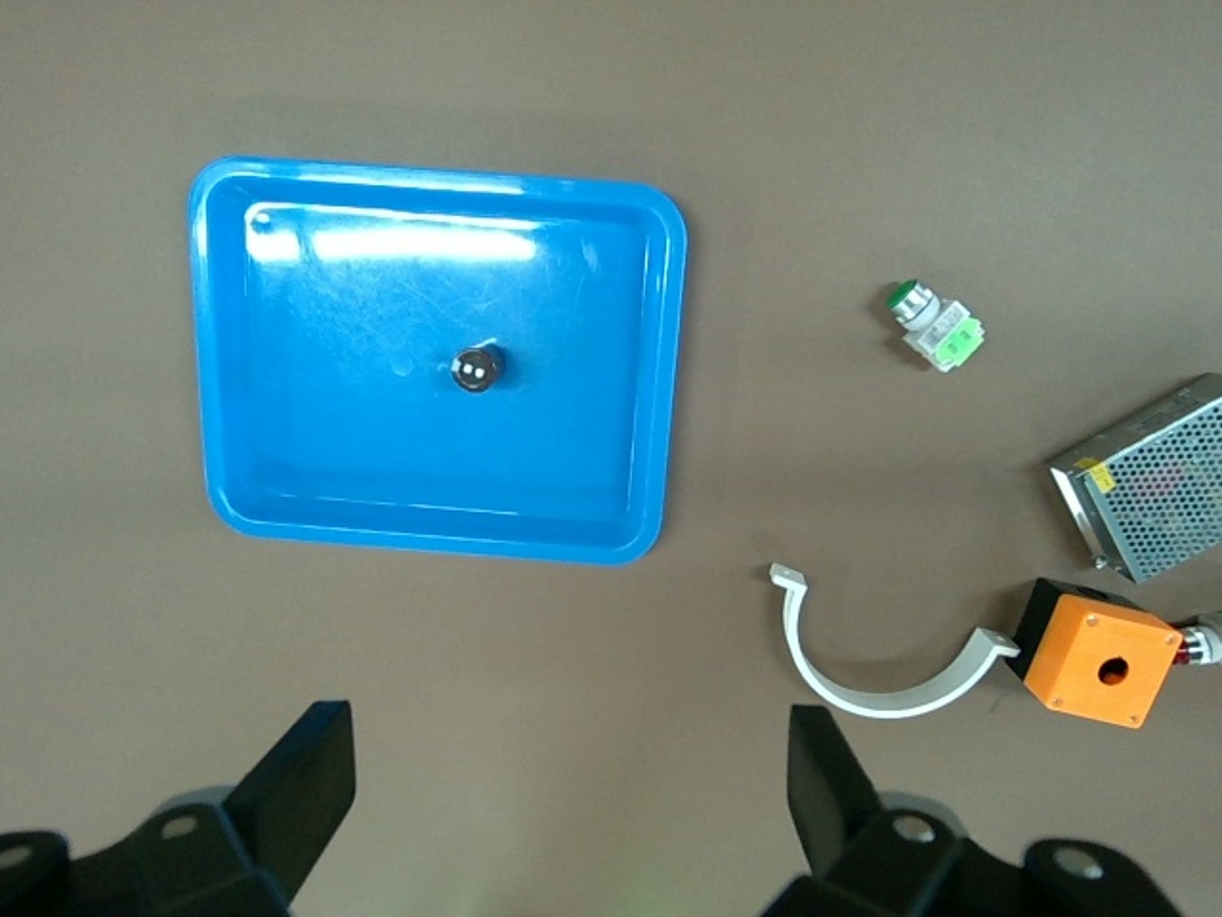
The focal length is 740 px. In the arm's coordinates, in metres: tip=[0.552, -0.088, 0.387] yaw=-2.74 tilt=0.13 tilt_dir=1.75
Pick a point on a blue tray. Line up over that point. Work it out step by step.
Blue tray: at (346, 277)
Spot straight below the gripper: (617, 439)
Gap right in the picture ≈ -0.189 m
Gap up in the picture ≈ 0.120 m
Picture right, in the arm's axes = (cos(yaw), sin(yaw)) = (cos(-2.74), sin(-2.74)) = (-0.920, -0.391)
Picture up, in the arm's axes = (-sin(yaw), cos(yaw)) = (0.391, -0.920)
Move = gap right × picture right + gap up × picture up = -0.189 × (-0.920, -0.391) + 0.120 × (0.391, -0.920) = (0.221, -0.037) m
New position = tip + move = (0.552, -0.088) + (0.221, -0.037) = (0.773, -0.125) m
Length of the move = √(0.221² + (-0.037)²) = 0.224 m
Already lined up (within 0.02 m)? 0.224 ≥ 0.02, so no
